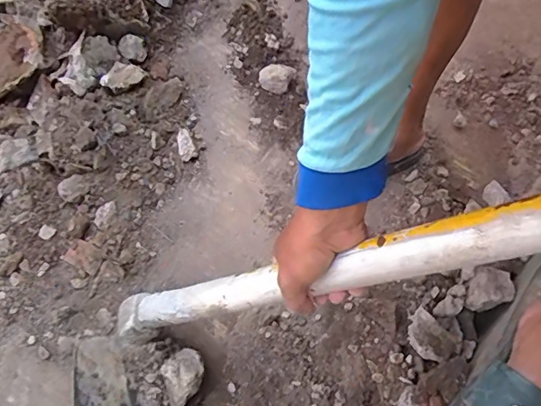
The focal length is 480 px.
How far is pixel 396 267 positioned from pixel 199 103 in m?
0.682

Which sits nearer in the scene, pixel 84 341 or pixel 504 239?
pixel 504 239

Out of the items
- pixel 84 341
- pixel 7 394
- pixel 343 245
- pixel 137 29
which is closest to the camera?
pixel 343 245

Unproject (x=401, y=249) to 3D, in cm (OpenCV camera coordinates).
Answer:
(10.9, 3.8, 39.7)

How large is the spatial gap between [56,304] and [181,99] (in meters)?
0.460

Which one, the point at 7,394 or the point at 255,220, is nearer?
the point at 7,394

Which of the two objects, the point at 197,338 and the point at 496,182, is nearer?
the point at 197,338

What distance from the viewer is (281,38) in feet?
3.514

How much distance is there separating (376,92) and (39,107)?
0.748m

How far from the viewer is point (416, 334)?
682mm

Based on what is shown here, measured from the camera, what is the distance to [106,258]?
781 millimetres

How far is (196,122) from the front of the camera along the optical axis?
3.143 feet

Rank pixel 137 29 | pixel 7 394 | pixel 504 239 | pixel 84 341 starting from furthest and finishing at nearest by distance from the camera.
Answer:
pixel 137 29, pixel 7 394, pixel 84 341, pixel 504 239

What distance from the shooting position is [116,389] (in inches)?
24.46

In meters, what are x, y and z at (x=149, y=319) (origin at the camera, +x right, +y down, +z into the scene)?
(-0.160, 0.153, 0.634)

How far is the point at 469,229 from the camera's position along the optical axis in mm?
362

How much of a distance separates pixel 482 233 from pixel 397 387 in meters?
0.411

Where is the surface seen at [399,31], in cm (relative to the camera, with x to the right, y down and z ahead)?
(8.8, -11.7, 32.8)

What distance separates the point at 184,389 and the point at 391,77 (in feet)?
1.578

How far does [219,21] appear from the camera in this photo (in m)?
1.123

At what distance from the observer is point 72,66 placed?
92.4 cm

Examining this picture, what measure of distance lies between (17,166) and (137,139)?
0.698ft

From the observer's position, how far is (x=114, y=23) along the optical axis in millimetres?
1003
